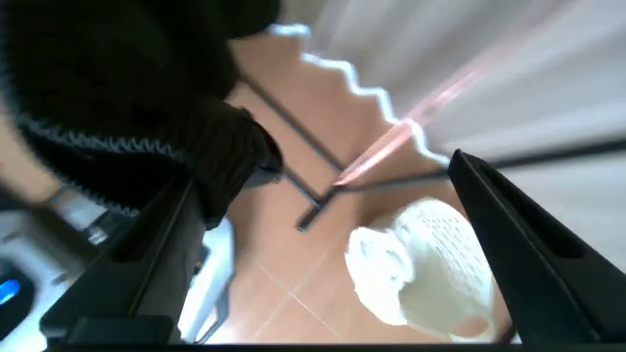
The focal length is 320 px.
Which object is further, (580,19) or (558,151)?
(558,151)

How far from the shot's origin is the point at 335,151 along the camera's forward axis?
1298 mm

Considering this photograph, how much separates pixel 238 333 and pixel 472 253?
2.963 ft

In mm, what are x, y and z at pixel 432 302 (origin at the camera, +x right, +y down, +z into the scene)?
(437, 466, 1144)

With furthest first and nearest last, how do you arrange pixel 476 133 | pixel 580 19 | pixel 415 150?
1. pixel 415 150
2. pixel 476 133
3. pixel 580 19

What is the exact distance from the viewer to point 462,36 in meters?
0.832

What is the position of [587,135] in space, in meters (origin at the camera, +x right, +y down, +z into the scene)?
(0.680, -0.096, 0.778)

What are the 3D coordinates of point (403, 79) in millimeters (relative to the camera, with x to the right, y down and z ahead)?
(332, -344, 1153)

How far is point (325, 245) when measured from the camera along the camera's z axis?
1258 millimetres

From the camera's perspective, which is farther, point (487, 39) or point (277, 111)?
point (277, 111)

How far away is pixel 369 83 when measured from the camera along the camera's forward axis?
1.288m

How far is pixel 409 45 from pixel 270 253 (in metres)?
0.872

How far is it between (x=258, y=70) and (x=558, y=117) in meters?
0.996

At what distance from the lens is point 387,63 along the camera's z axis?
110.8 cm

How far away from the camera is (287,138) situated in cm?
126.5

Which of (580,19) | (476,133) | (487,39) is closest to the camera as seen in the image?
(580,19)

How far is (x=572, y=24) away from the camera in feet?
1.997

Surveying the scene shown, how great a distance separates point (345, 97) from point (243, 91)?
0.421 m

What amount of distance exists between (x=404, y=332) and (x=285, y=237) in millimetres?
629

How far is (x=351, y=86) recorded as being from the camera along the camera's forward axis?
133.8 centimetres

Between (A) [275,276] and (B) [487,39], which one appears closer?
(B) [487,39]

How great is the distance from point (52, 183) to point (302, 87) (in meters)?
0.962

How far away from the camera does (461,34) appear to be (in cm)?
83.2
